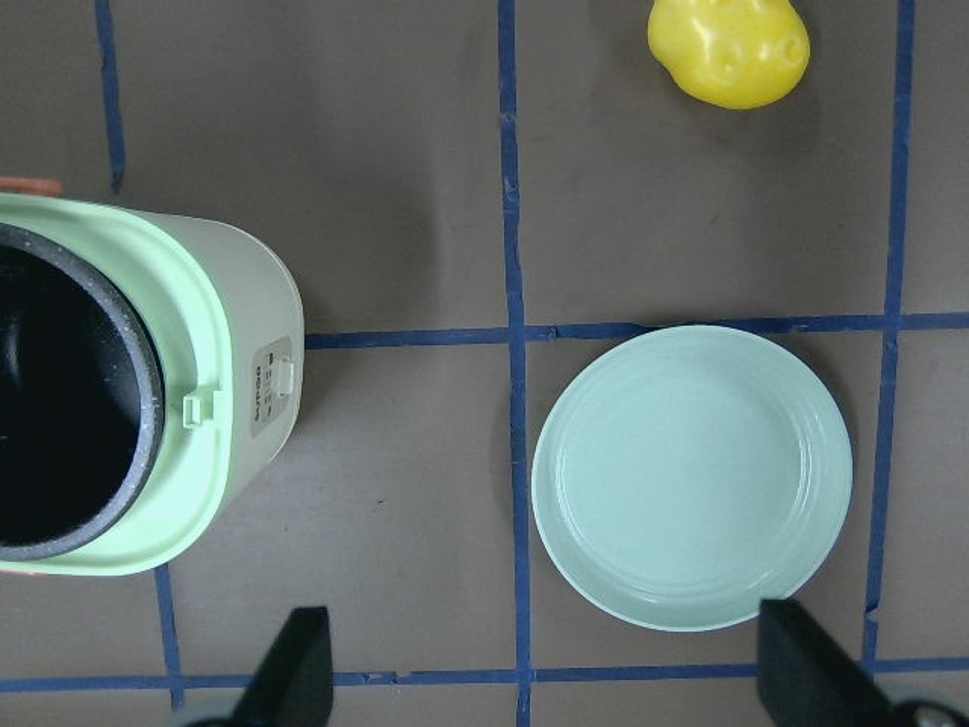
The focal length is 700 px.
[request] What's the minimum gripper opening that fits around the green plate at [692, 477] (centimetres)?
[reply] 20.3 cm
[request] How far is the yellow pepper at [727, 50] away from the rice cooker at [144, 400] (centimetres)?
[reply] 33.5 cm
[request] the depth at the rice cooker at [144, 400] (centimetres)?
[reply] 27.1 cm
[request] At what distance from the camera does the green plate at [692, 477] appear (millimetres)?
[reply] 457 mm
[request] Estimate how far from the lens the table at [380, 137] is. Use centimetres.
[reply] 43.0 cm
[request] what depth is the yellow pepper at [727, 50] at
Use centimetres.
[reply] 37.6 cm
